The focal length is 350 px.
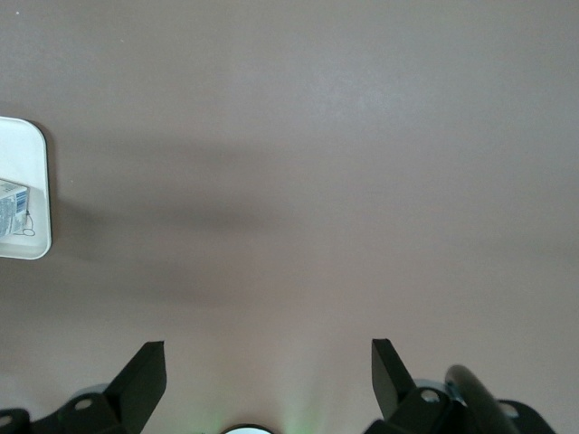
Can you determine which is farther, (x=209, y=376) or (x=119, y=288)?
(x=209, y=376)

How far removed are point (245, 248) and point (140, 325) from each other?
0.24 meters

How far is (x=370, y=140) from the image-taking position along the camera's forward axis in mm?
524

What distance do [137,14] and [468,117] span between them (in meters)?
0.49

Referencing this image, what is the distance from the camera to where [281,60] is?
49.1 centimetres

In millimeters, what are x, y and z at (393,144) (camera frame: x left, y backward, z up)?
(-154, -526, 112)

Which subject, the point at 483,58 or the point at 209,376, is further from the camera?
the point at 209,376

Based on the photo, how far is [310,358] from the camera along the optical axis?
2.066 feet

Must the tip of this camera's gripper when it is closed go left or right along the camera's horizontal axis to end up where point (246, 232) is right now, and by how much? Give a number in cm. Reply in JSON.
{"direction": "left", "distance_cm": 6.1}

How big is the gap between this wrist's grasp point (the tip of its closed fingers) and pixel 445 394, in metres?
0.08

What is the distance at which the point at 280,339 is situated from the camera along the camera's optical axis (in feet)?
2.03

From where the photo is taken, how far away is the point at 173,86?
0.50m

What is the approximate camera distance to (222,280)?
1.917ft

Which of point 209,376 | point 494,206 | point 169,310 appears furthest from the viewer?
point 209,376

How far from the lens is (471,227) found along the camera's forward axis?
56.5 cm

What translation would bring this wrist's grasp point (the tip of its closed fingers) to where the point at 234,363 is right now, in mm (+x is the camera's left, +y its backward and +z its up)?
(92, -467, -204)

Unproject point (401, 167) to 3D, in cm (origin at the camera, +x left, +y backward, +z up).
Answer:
(-16.8, -53.6, 7.8)

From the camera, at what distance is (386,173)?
21.19 inches

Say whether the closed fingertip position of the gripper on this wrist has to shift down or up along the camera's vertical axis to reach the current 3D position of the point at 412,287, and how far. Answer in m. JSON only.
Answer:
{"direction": "down", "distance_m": 0.059}

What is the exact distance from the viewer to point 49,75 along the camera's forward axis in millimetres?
492

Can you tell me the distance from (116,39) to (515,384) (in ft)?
2.92

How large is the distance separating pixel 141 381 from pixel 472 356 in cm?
66.7

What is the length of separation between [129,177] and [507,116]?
57.8 cm

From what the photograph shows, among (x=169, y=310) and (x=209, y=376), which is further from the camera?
(x=209, y=376)

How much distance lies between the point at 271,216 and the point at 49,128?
1.161 ft

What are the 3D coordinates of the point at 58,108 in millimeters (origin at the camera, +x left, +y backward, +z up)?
(339, -504, 161)

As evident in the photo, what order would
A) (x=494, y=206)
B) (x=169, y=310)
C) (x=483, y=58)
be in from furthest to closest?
(x=169, y=310), (x=494, y=206), (x=483, y=58)
